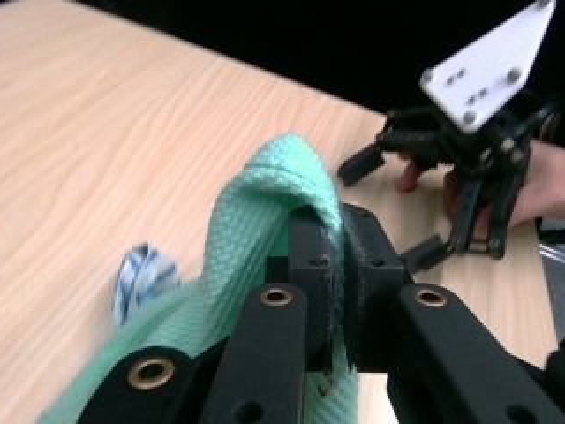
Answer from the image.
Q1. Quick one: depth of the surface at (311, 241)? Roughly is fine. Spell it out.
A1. Eighty-nine millimetres

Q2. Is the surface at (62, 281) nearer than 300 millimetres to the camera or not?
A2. Yep

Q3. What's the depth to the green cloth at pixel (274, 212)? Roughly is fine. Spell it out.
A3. One hundred sixteen millimetres

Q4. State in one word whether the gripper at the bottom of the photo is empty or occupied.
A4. Occupied

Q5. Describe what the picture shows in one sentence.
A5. A black gripper pinches a mint-green textured cloth above a light wooden table, with a small blue-and-white striped piece of fabric nearby and a hand by another black gripper with a white plate on the right.

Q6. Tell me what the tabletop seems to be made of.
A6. Light wood or wood-look laminate

